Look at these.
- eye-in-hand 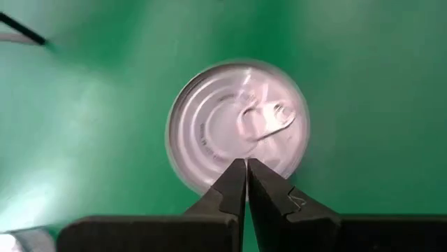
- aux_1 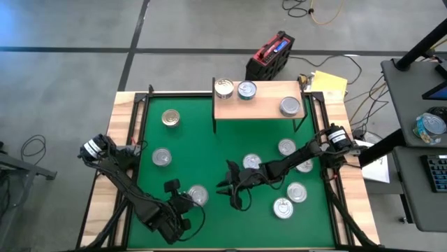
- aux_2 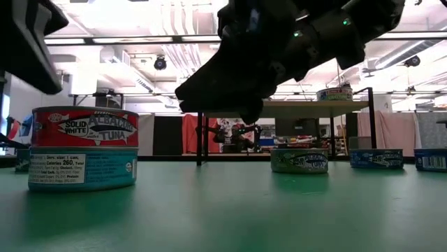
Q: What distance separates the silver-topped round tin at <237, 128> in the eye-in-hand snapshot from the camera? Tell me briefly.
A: About 4.9 inches.
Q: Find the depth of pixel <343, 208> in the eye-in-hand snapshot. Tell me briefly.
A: 6.4 inches or so.
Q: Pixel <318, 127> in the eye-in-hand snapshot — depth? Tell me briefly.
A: Somewhere near 7.1 inches.
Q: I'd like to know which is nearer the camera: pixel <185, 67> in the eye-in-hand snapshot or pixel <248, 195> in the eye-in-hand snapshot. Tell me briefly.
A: It looks like pixel <248, 195> in the eye-in-hand snapshot is nearer.
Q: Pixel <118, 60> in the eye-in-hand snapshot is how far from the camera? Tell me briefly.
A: Pixel <118, 60> in the eye-in-hand snapshot sits about 10.0 inches away.
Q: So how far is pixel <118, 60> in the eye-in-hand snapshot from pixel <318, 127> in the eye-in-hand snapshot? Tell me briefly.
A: Around 8.8 inches.
